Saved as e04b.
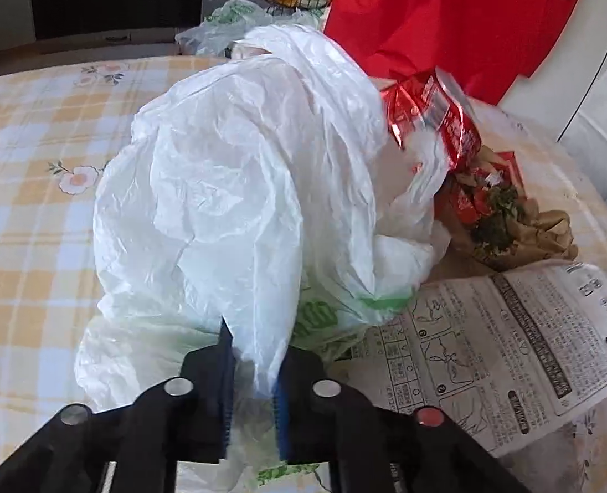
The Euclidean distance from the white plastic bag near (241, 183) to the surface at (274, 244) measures 2.3 centimetres.
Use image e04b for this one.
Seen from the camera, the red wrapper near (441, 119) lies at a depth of 21.2 centimetres.
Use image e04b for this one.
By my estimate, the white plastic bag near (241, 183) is 10.5 centimetres from the camera.
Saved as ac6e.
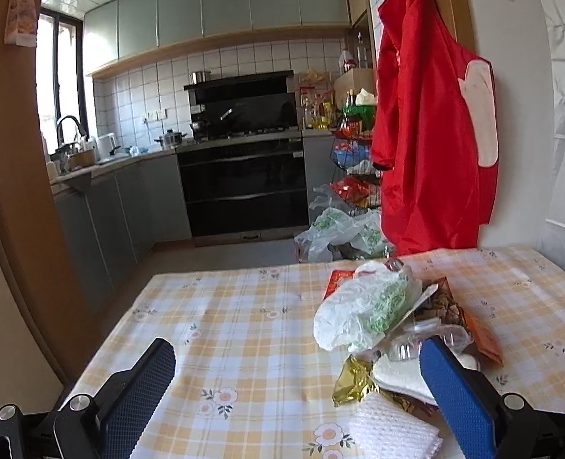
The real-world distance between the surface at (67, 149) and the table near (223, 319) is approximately 199.4 centimetres.
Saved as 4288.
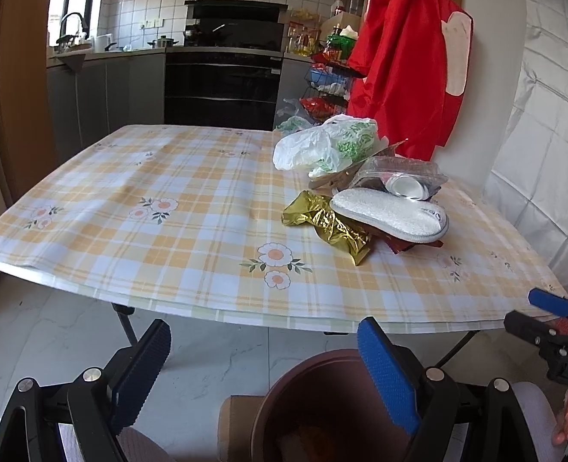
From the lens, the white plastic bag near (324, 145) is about 32.9 centimetres away.
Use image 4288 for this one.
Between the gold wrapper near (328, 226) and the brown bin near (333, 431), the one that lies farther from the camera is the brown bin.
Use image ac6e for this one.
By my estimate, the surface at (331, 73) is 236.2 centimetres from the camera.
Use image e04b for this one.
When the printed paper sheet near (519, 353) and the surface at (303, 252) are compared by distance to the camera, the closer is the surface at (303, 252).
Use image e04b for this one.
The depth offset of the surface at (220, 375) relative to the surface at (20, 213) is -8.4 centimetres.
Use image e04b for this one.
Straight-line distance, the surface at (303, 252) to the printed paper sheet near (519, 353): 11.3 centimetres.
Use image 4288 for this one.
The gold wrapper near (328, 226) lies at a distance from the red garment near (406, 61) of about 60.6 centimetres.
